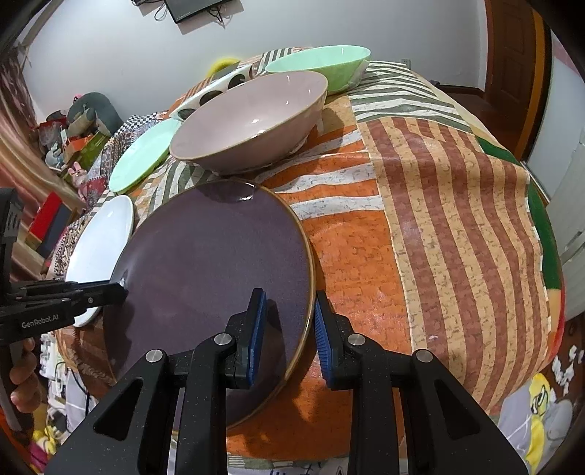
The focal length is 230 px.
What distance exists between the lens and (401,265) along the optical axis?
0.424 feet

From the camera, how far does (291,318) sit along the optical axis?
116 millimetres

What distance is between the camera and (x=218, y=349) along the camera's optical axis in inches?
2.92

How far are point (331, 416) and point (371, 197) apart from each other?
5.63 inches

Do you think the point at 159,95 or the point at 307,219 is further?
the point at 159,95

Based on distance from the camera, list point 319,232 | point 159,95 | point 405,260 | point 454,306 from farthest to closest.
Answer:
point 159,95
point 319,232
point 405,260
point 454,306

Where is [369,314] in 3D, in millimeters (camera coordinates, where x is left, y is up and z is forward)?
(-48, -41, 120)

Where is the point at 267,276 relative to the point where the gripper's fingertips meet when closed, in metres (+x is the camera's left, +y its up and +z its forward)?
(0.012, 0.016, 0.008)

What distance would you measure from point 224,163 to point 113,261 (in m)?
0.19

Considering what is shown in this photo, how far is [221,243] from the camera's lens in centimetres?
16.7

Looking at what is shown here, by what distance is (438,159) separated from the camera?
0.408 ft

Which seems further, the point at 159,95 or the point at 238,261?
the point at 159,95

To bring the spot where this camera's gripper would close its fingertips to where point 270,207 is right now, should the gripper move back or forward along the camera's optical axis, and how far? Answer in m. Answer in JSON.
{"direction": "forward", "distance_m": 0.028}

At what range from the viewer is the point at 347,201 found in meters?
0.15

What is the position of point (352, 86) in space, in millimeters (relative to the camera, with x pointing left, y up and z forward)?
(-83, 198, 226)

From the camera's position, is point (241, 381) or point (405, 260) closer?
point (241, 381)

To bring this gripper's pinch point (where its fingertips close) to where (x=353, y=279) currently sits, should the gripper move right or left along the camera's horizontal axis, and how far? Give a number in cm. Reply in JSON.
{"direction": "right", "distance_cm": 4.0}

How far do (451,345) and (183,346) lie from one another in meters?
0.17

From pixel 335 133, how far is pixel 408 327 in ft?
0.55

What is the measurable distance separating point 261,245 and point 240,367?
0.299 ft

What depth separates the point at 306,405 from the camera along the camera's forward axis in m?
0.10

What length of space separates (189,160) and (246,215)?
62 mm

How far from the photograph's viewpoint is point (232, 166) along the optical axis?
0.17 metres

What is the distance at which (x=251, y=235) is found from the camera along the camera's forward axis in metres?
0.16

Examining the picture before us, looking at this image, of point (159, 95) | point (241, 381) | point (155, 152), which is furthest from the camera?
point (159, 95)

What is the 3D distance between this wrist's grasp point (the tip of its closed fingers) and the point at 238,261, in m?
0.05

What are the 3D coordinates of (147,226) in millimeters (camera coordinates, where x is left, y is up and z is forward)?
(138, 16, 193)
